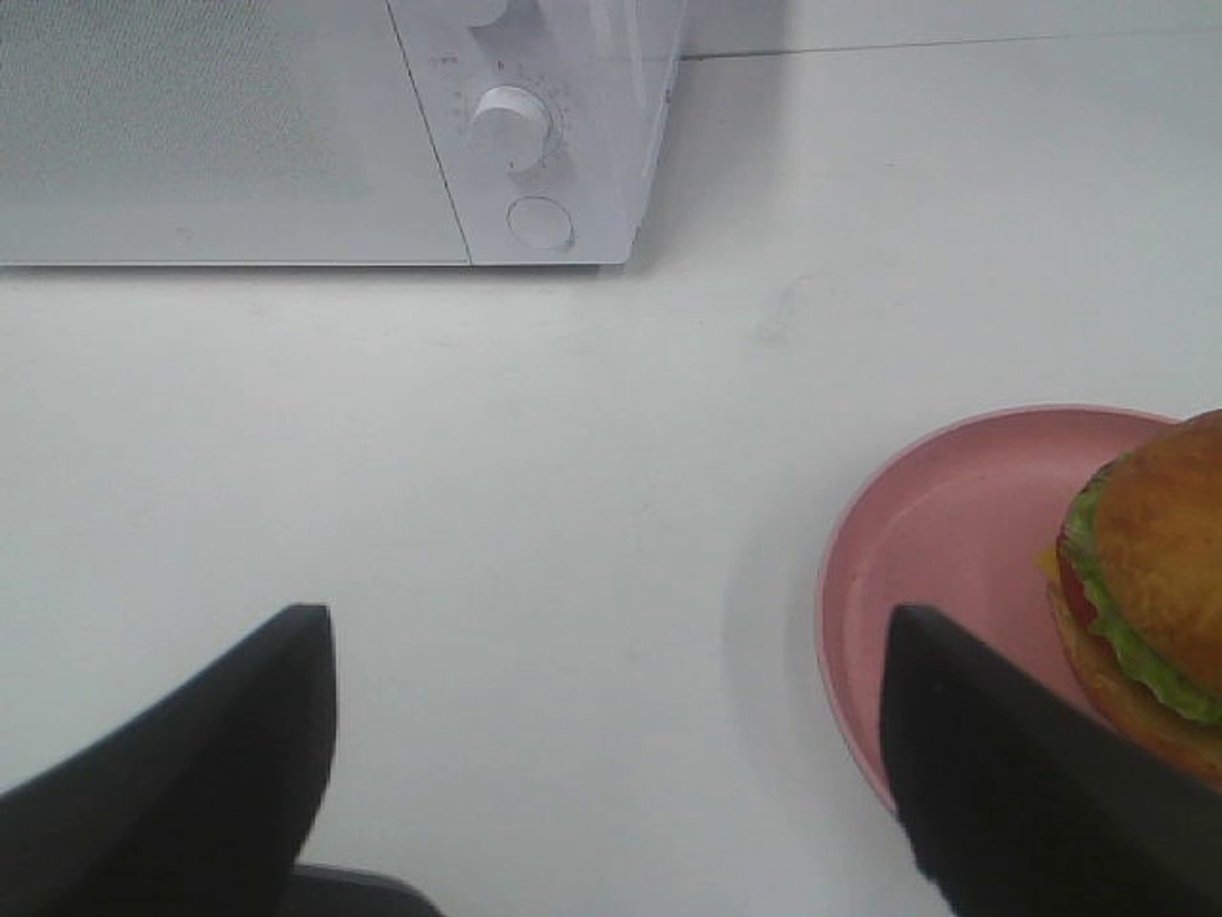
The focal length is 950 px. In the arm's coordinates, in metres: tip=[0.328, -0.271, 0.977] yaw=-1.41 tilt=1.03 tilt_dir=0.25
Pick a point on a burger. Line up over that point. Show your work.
Burger: pixel (1156, 583)
Where the gripper would land: below the picture
Offset right in the picture ≈ 0.147 m
Offset up in the picture ≈ 0.091 m
Picture right, in the arm's axes = (cos(yaw), sin(yaw)) = (cos(-1.41), sin(-1.41)) = (0.160, -0.987)
Picture up, in the arm's axes = (-sin(yaw), cos(yaw)) = (0.987, 0.160)
Move = offset right * picture right + offset up * picture up = 0.147 * (0.160, -0.987) + 0.091 * (0.987, 0.160) = (0.113, -0.131) m
New position = tip + move = (0.328, -0.271) + (0.113, -0.131) = (0.441, -0.402) m
Length of the move = sqrt(0.113^2 + (-0.131)^2) = 0.173 m
Lined up already (within 0.02 m)? 0.173 >= 0.02, so no
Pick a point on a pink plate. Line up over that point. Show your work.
Pink plate: pixel (936, 554)
Where the gripper would land: below the picture
Offset right in the picture ≈ 0.105 m
Offset up in the picture ≈ 0.148 m
Picture right, in the arm's axes = (cos(yaw), sin(yaw)) = (cos(-1.41), sin(-1.41)) = (0.160, -0.987)
Picture up, in the arm's axes = (-sin(yaw), cos(yaw)) = (0.987, 0.160)
Move = offset right * picture right + offset up * picture up = 0.105 * (0.160, -0.987) + 0.148 * (0.987, 0.160) = (0.163, -0.080) m
New position = tip + move = (0.328, -0.271) + (0.163, -0.080) = (0.491, -0.351) m
Length of the move = sqrt(0.163^2 + (-0.080)^2) = 0.182 m
Lined up already (within 0.02 m)? 0.182 >= 0.02, so no
